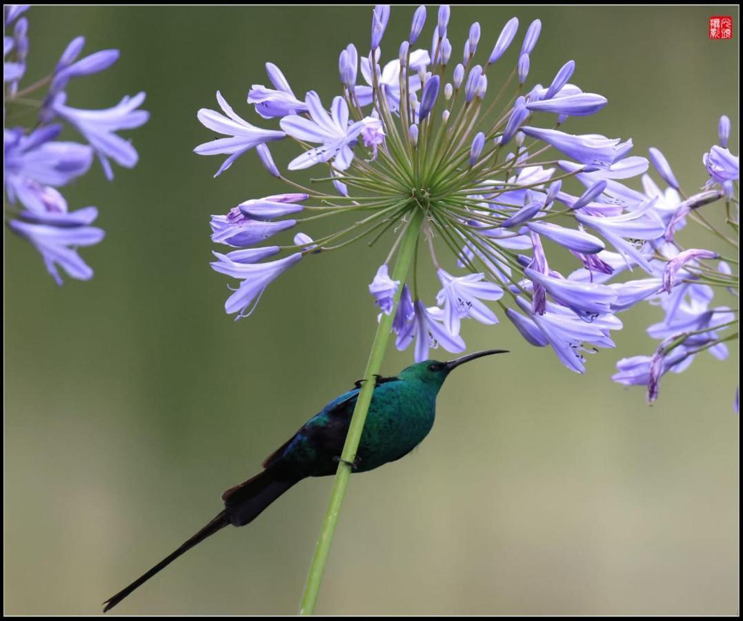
Nearer to camera: the sunbird, or the green flower stem near x=359, y=419?
Answer:
The green flower stem
Can u tell how long the cluster of purple flowers near x=459, y=191 is
Answer:
228 millimetres
How far does the sunbird near x=326, y=447 sit from the cluster of purple flowers near x=459, y=191?
Answer:
131 millimetres
